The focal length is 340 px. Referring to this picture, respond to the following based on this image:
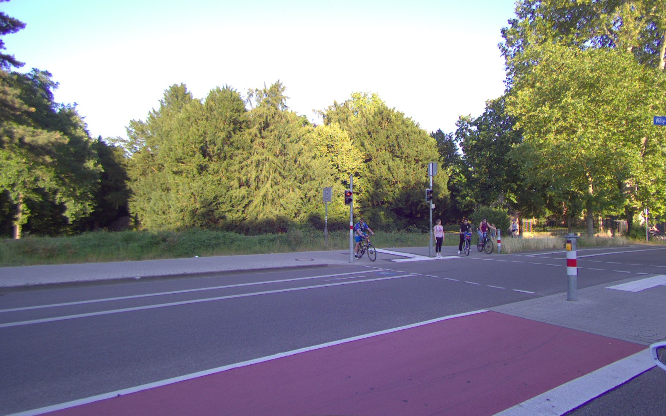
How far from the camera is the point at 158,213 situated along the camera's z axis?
35861 millimetres

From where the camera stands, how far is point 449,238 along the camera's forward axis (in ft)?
80.9

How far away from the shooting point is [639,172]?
24524 mm

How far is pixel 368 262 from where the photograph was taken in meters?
13.3

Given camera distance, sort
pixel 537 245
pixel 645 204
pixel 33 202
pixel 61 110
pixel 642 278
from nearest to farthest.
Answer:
pixel 642 278 < pixel 537 245 < pixel 645 204 < pixel 61 110 < pixel 33 202

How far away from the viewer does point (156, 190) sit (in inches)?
1488

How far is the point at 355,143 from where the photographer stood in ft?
140

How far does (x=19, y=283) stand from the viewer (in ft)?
27.7

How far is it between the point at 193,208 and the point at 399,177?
21.3 m

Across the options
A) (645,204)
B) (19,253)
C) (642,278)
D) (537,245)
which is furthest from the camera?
(645,204)

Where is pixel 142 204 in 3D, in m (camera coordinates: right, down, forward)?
(-21.17, -0.66, 37.49)

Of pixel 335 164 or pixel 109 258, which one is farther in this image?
pixel 335 164

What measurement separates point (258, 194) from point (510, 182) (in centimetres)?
3256

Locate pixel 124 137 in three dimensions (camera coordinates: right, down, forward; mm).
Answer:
(-25358, -8454, 40990)

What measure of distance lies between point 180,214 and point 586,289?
3057 cm

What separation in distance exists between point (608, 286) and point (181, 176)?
3154 cm

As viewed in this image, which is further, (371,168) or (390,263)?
(371,168)

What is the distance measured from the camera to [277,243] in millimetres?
17823

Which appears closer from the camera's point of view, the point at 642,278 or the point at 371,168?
the point at 642,278

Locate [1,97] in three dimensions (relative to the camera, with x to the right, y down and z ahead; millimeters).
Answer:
(-24861, -8053, 25397)

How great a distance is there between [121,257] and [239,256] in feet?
15.0

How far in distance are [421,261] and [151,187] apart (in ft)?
114

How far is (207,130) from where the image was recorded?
106ft
